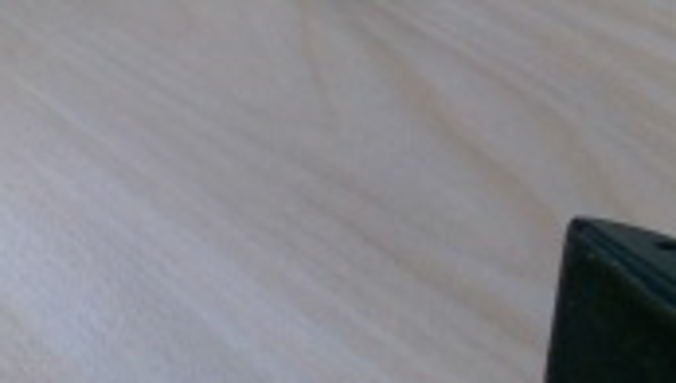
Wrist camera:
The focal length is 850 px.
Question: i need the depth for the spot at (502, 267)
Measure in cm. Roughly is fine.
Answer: It's roughly 16 centimetres from the lens.

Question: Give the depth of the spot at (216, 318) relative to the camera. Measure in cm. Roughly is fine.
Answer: The depth is 15 centimetres.

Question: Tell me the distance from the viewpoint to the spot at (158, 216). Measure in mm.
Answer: It's 157 millimetres away.

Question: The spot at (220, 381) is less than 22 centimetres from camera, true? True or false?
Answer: True.

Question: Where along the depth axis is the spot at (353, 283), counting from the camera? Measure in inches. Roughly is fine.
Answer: Close to 6 inches.

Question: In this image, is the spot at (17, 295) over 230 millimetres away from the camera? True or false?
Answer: False.

